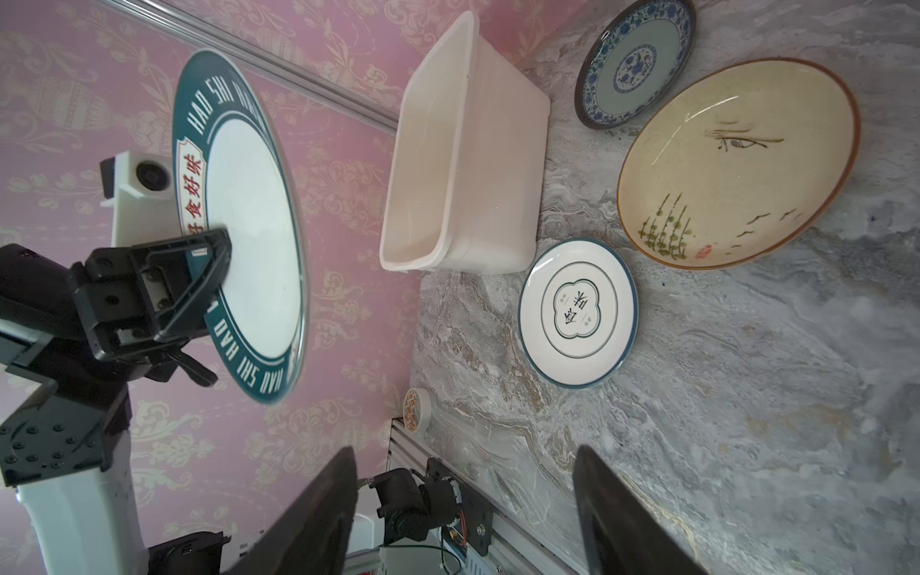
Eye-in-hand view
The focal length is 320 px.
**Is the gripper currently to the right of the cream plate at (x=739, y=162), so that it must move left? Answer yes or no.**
no

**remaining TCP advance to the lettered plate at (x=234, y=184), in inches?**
about 5.3 inches

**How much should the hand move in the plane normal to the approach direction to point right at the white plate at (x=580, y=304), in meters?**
0.154 meters right / 0.125 meters down

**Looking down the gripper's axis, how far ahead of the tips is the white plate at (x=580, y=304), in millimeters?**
about 304 millimeters

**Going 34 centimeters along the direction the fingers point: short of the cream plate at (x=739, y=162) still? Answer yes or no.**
no

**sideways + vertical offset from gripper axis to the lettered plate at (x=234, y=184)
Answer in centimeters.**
13.9 centimeters left / 5.0 centimeters up

